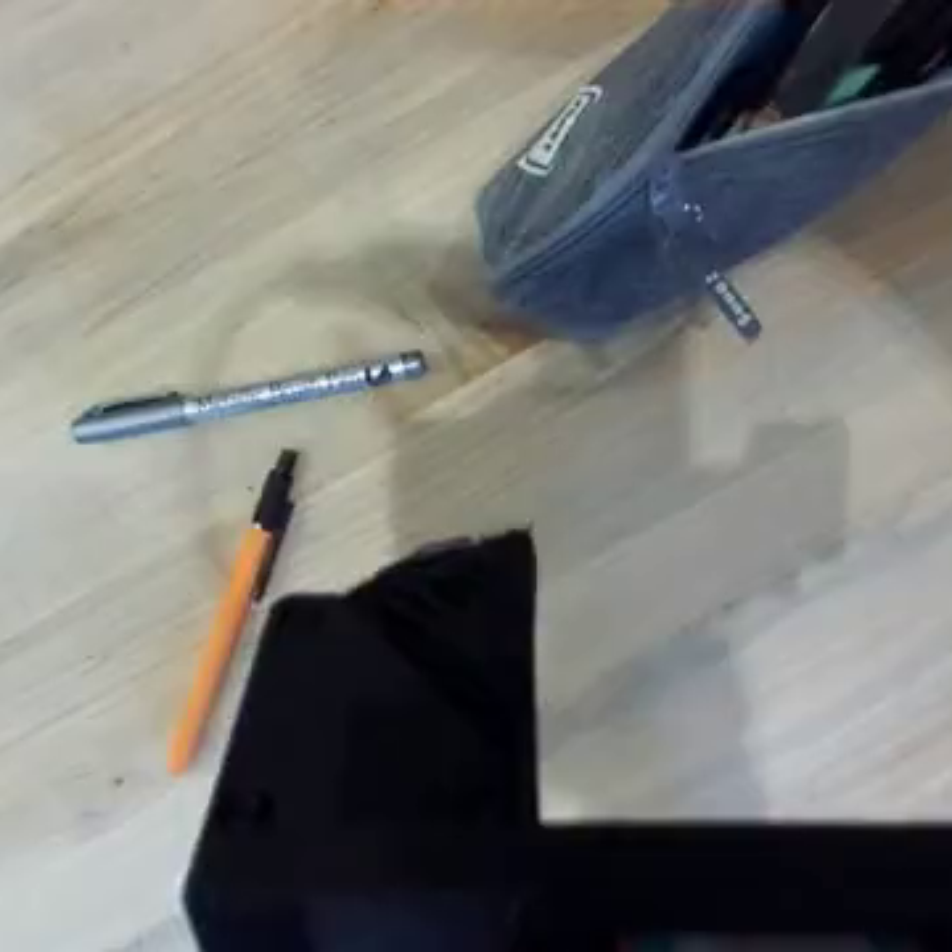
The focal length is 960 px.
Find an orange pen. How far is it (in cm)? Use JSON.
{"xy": [257, 556], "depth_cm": 39.6}
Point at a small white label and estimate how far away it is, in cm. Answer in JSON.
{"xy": [538, 159], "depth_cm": 35.0}
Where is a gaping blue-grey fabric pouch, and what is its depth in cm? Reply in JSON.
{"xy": [628, 212], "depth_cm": 31.1}
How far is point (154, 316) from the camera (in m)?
0.389
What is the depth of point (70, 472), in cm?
39.5
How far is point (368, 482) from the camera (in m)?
0.403
